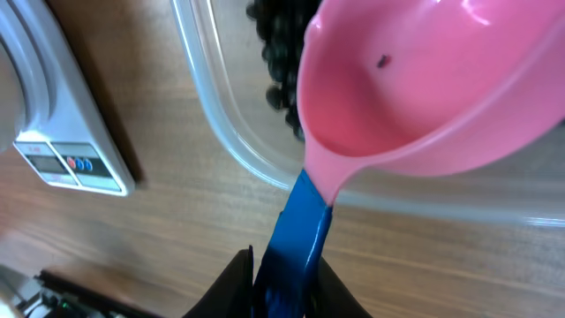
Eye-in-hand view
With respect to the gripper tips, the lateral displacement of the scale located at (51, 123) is 20.5 cm left.
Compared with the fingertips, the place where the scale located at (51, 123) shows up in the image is higher.
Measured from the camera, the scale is 25.3 cm away.
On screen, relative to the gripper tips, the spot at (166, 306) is lower.
